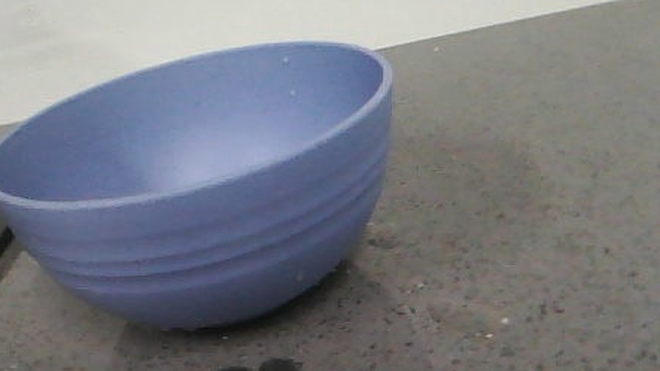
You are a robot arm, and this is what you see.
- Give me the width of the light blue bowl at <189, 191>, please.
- Roughly 12.1 cm.
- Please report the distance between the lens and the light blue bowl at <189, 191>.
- Roughly 19.8 cm.
